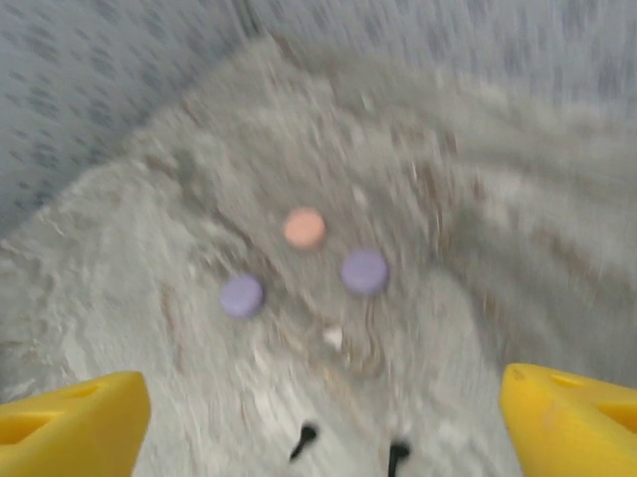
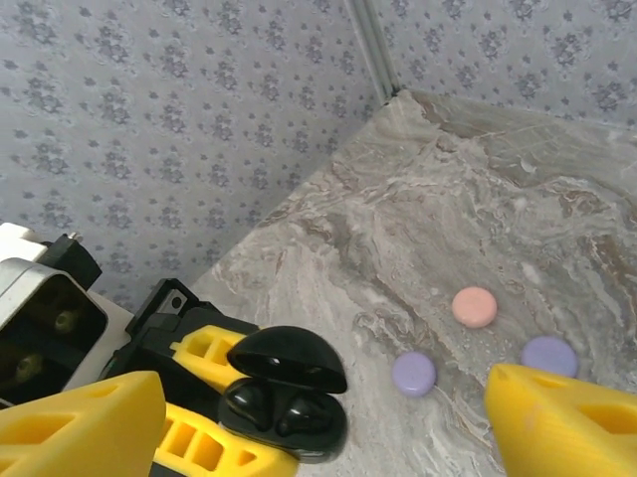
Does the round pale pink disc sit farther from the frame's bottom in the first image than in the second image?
Yes
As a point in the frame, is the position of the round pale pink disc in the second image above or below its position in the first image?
Below
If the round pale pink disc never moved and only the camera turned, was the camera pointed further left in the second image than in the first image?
Yes
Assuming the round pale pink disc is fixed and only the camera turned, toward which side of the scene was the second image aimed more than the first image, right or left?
Left
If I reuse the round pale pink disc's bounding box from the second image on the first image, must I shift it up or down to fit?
Up
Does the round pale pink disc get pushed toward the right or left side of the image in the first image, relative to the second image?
Left
